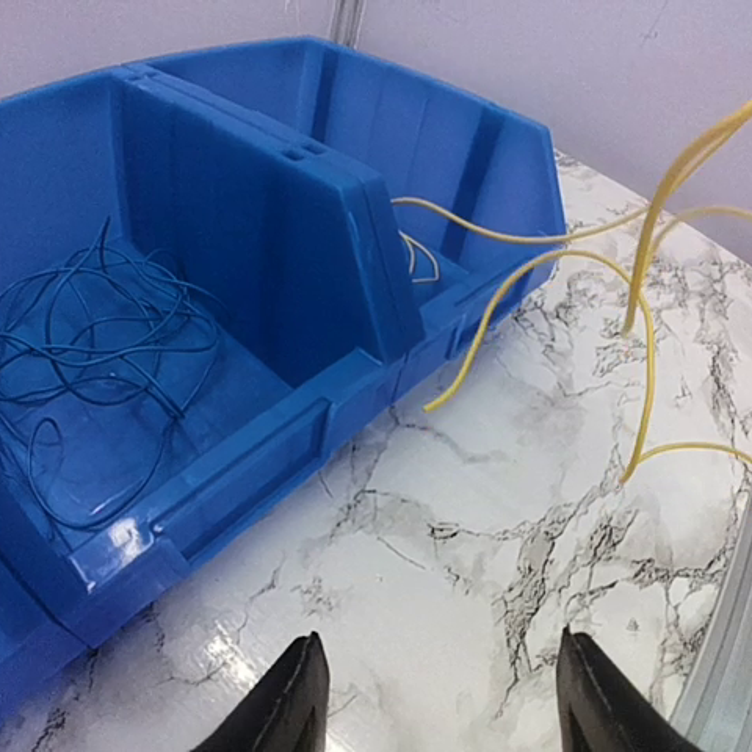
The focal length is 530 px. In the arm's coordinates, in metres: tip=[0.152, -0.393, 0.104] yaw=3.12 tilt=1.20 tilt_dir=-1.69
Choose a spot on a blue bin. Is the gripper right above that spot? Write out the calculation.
Blue bin: at (248, 163)
Where the gripper would land: (375, 718)
Error right in the image ≈ -0.079 m
Error up in the image ≈ 0.163 m
Image right, in the arm's axes = (cos(yaw), sin(yaw)) = (cos(3.12), sin(3.12)) = (-1.000, 0.022)
Image up, in the arm's axes = (-sin(yaw), cos(yaw)) = (-0.022, -1.000)
Move = error right × image right + error up × image up = -0.079 × (-1.000, 0.022) + 0.163 × (-0.022, -1.000) = (0.075, -0.165) m
New position = tip + move = (0.152, -0.393) + (0.075, -0.165) = (0.227, -0.558) m
Length of the move = √(0.075² + (-0.165)²) = 0.181 m
Lined up (within 0.02 m)? 0.181 ≥ 0.02, so no
